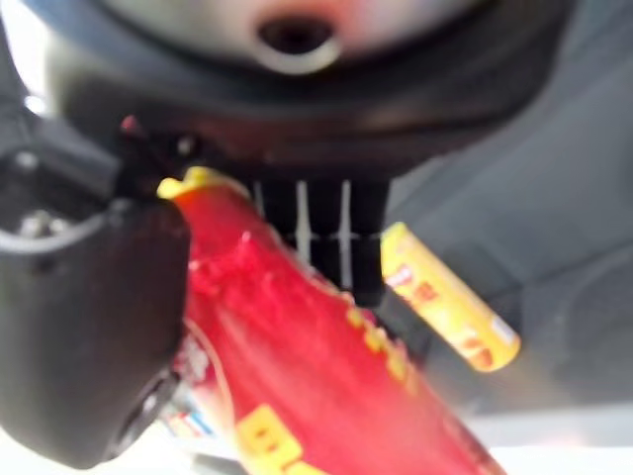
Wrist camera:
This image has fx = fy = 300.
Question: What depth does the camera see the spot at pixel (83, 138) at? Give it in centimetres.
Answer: About 6.2 cm.

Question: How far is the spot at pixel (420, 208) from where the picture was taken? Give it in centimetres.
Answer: About 47.4 cm from the camera.

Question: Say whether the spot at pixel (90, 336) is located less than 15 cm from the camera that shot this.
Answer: Yes

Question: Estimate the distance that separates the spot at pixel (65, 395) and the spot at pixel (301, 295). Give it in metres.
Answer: Approximately 0.061 m.

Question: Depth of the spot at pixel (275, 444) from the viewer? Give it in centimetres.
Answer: The camera is 8.4 cm from the spot at pixel (275, 444).

